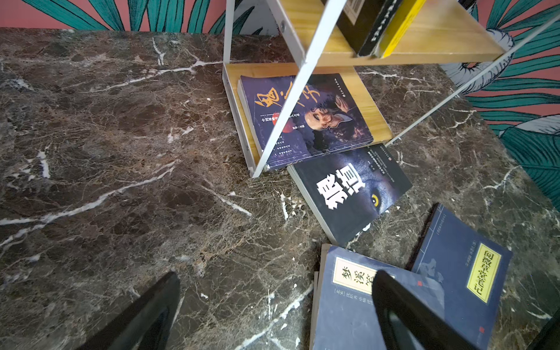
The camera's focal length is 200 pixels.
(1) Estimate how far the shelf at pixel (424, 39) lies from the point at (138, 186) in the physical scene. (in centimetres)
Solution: 37.5 centimetres
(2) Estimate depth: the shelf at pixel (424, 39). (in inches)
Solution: 7.7 inches
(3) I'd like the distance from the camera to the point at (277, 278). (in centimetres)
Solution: 26.7 centimetres
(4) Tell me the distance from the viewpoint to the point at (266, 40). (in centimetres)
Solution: 46.8 centimetres
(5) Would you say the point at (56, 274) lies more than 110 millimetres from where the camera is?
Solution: yes
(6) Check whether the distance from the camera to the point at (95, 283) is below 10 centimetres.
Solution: no
